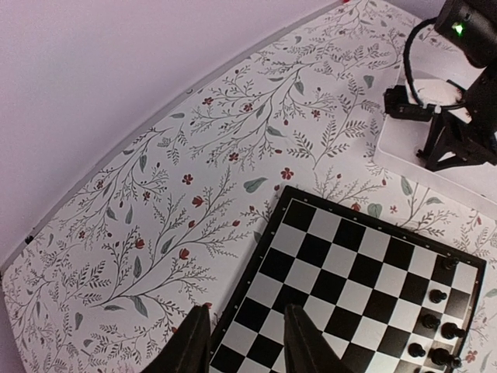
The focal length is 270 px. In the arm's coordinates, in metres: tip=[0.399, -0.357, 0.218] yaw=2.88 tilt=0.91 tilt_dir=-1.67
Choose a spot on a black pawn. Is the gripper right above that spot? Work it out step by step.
Black pawn: at (437, 295)
Going straight down, the gripper lands at: (283, 306)
Error right in the image ≈ 0.177 m
Error up in the image ≈ -0.011 m (as if seen from straight overhead; perspective puts the point's pixel above the landing spot)
Image right, in the arm's axes = (cos(yaw), sin(yaw)) = (cos(2.88), sin(2.88)) = (-0.966, 0.259)
Image up, in the arm's axes = (-sin(yaw), cos(yaw)) = (-0.259, -0.966)
Move = error right × image right + error up × image up = 0.177 × (-0.966, 0.259) + (-0.011) × (-0.259, -0.966) = (-0.168, 0.056) m
Target = tip + move = (0.399, -0.357) + (-0.168, 0.056) = (0.231, -0.301) m
Distance to move = √((-0.168)² + 0.056²) = 0.177 m
Lined up (within 0.02 m)? 0.177 ≥ 0.02, so no
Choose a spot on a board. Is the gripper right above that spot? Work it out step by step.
Board: at (363, 275)
Going straight down, the gripper lands at: (283, 306)
Error right in the image ≈ 0.089 m
Error up in the image ≈ 0.026 m
Image right, in the arm's axes = (cos(yaw), sin(yaw)) = (cos(2.88), sin(2.88)) = (-0.966, 0.259)
Image up, in the arm's axes = (-sin(yaw), cos(yaw)) = (-0.259, -0.966)
Move = error right × image right + error up × image up = 0.089 × (-0.966, 0.259) + 0.026 × (-0.259, -0.966) = (-0.093, -0.002) m
Target = tip + move = (0.399, -0.357) + (-0.093, -0.002) = (0.306, -0.359) m
Distance to move = √((-0.093)² + (-0.002)²) = 0.093 m
Lined up (within 0.02 m)? 0.093 ≥ 0.02, so no
